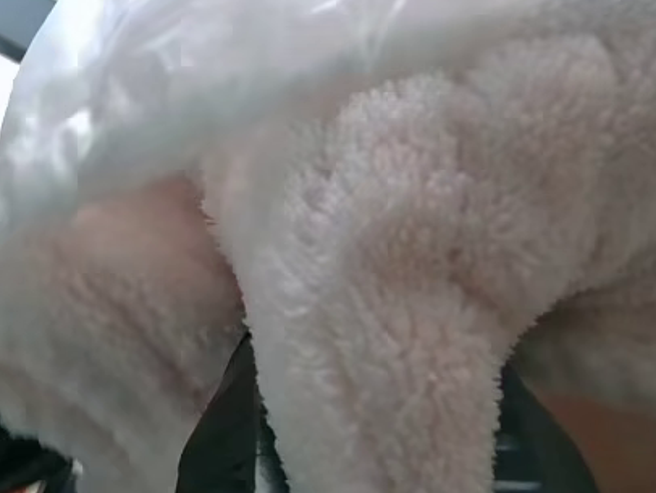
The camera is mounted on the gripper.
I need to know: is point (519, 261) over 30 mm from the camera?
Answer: yes
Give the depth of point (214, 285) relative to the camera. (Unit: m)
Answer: 0.088 m
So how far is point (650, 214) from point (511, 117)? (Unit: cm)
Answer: 2.1 cm
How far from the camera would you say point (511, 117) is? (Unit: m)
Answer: 0.062 m
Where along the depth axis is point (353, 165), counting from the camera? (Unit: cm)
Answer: 6.2 cm
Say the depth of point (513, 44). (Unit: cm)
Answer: 6.4 cm
